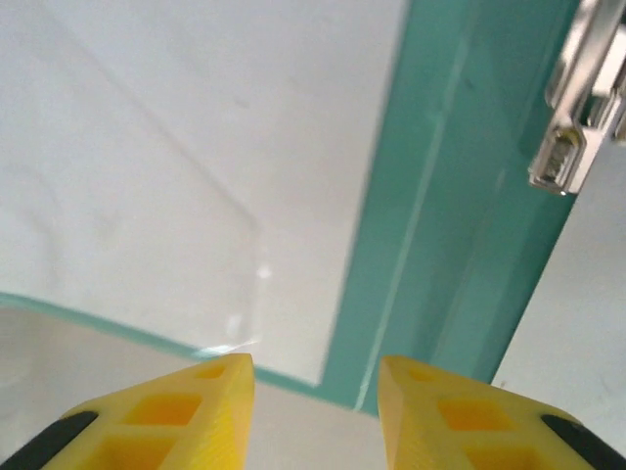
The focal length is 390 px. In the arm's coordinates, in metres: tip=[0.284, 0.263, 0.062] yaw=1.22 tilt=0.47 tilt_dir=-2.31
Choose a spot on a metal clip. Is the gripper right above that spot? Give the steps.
Metal clip: at (577, 108)
Going straight down, the gripper lands at: (376, 293)
Gap right in the picture ≈ 0.050 m
Gap up in the picture ≈ 0.062 m
Picture right, in the arm's axes = (cos(yaw), sin(yaw)) = (cos(1.22), sin(1.22)) = (0.344, 0.939)
Picture up, in the arm's axes = (-sin(yaw), cos(yaw)) = (-0.939, 0.344)
Move = gap right · picture right + gap up · picture up = 0.050 · (0.344, 0.939) + 0.062 · (-0.939, 0.344) = (-0.041, 0.068) m
Goal = tip + move = (0.284, 0.263) + (-0.041, 0.068) = (0.243, 0.331) m
Distance to move = √((-0.041)² + 0.068²) = 0.079 m
Lined up (within 0.02 m)? 0.079 ≥ 0.02, so no
